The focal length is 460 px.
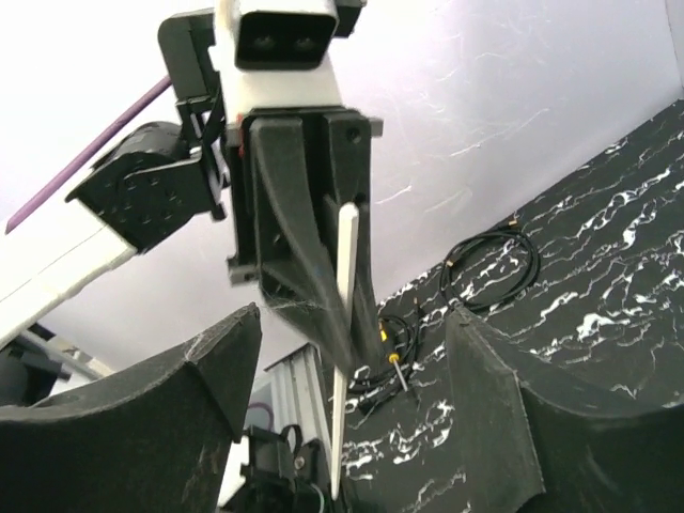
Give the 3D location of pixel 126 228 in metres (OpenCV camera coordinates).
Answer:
(-0.134, -0.018, 0.299)

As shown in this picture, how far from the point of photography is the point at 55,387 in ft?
1.385

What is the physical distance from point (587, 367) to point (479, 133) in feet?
1.172

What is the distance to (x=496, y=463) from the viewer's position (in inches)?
3.51

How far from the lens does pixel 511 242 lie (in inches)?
26.89

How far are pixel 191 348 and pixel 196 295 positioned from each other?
63.3 centimetres

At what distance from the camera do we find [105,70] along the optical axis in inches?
21.40

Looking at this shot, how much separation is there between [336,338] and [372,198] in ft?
1.636

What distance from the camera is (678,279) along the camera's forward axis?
0.489 meters

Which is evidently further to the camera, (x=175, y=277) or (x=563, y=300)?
(x=175, y=277)

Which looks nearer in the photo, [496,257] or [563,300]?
[563,300]

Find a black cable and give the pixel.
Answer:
(487, 262)

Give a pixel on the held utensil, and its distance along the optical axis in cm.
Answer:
[346, 278], 20.4 cm

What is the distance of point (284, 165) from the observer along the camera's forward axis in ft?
0.690

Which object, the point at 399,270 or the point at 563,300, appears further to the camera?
the point at 399,270

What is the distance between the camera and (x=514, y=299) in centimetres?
60.8

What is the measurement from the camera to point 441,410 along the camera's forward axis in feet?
1.830

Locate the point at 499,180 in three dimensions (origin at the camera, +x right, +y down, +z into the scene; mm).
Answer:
(247, -119, 710)

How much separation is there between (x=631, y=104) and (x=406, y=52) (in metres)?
0.384
